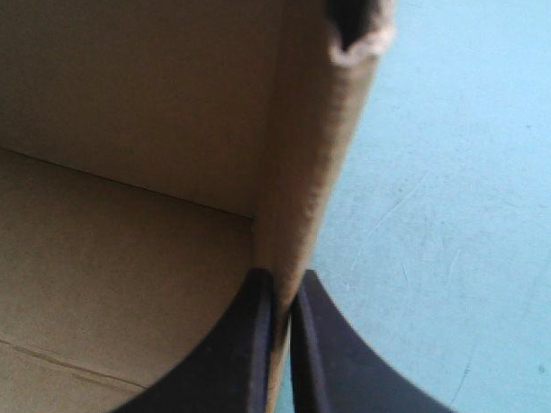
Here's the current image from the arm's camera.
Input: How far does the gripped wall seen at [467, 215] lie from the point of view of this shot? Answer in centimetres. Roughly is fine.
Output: 27 centimetres
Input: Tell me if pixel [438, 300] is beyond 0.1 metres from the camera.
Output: yes
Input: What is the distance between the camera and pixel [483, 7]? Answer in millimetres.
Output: 400 millimetres
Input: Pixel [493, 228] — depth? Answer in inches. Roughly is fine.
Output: 11 inches
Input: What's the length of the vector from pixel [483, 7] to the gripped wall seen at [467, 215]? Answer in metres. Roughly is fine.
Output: 0.24 metres
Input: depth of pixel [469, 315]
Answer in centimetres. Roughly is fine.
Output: 24 centimetres
